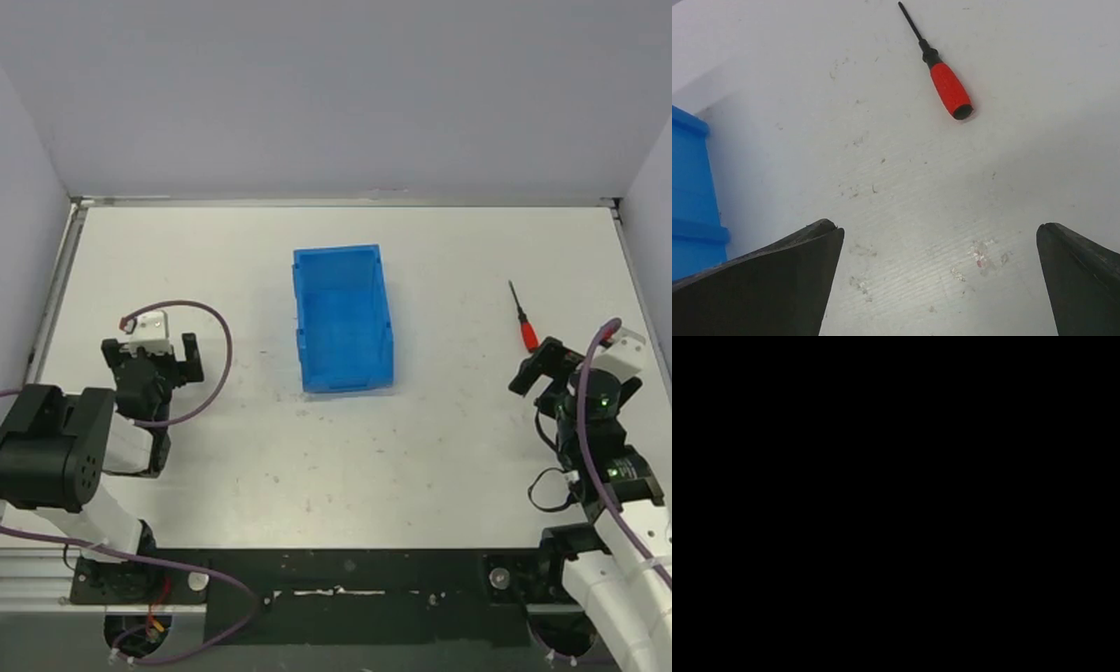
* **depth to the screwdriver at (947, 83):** 30 centimetres.
